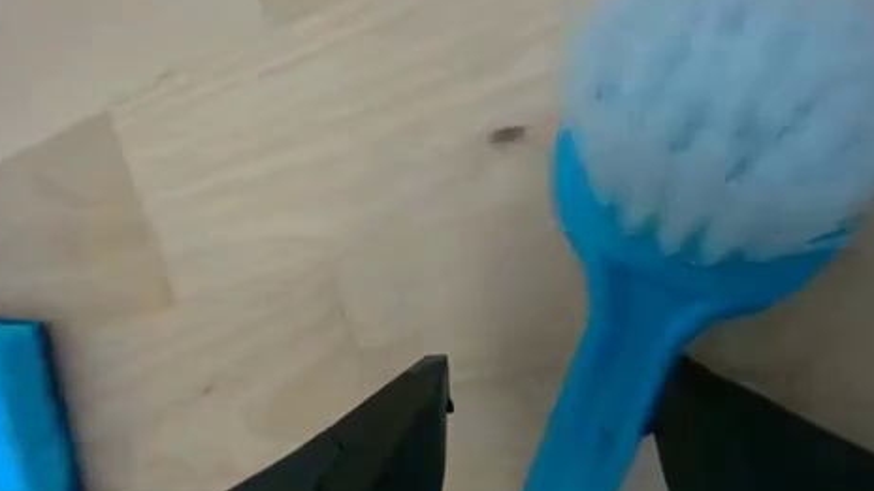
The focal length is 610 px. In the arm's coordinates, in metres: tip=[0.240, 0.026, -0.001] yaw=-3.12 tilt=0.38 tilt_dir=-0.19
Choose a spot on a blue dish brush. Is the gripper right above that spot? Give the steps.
Blue dish brush: at (596, 403)
Going straight down, the gripper lands at: (561, 354)
Offset right in the image ≈ 0.010 m
Offset up in the image ≈ 0.000 m
Image right, in the arm's axes = (cos(yaw), sin(yaw)) = (cos(-3.12), sin(-3.12)) = (-1.000, -0.022)
Image up, in the arm's axes = (-sin(yaw), cos(yaw)) = (0.022, -1.000)
Move = offset right * image right + offset up * image up = 0.010 * (-1.000, -0.022) + 0.000 * (0.022, -1.000) = (-0.010, 0.000) m
New position = tip + move = (0.240, 0.026) + (-0.010, 0.000) = (0.230, 0.026) m
Length of the move = sqrt((-0.010)^2 + 0.000^2) = 0.010 m
Lined up (within 0.02 m)? 0.010 < 0.02, so yes
